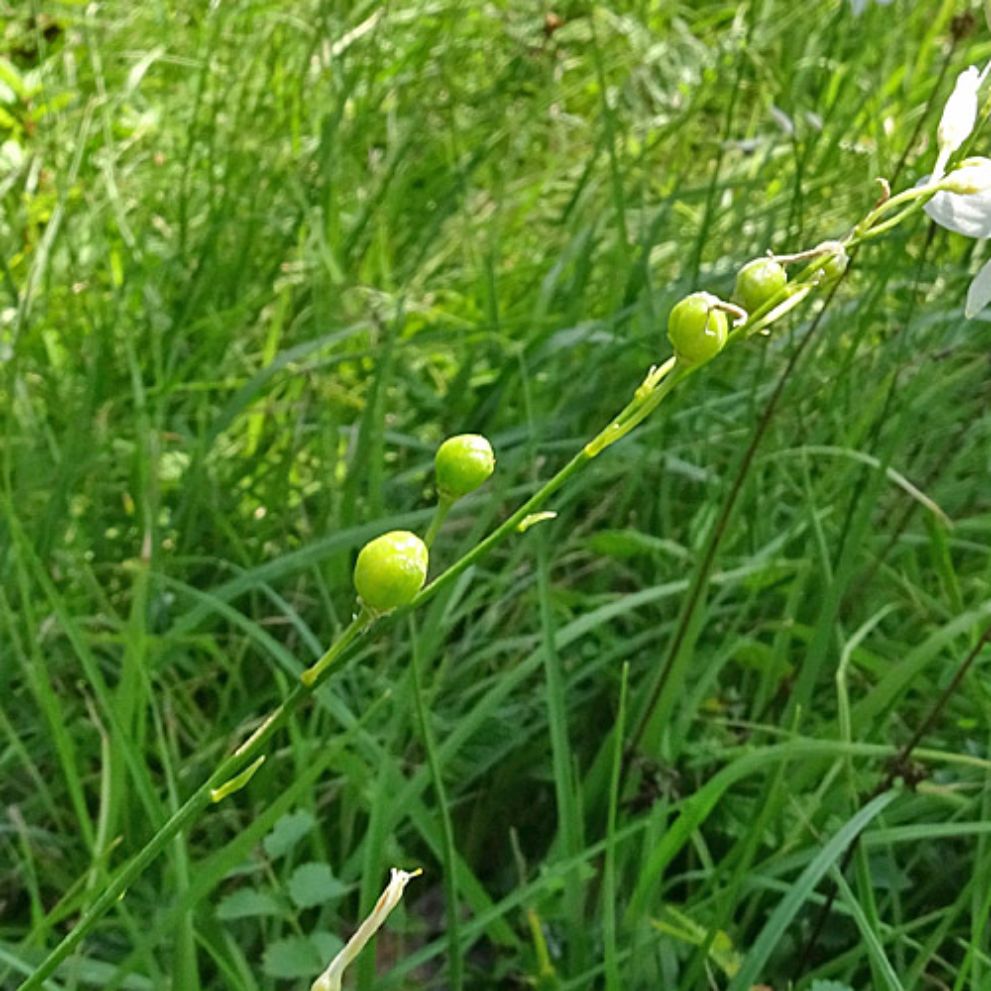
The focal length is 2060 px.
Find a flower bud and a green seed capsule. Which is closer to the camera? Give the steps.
Flower bud: pixel (960, 111), depth ≈ 23.4 cm
Green seed capsule: pixel (391, 569), depth ≈ 20.1 cm
Compare the depths: 20.1 < 23.4
Closer: green seed capsule
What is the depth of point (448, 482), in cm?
20.9
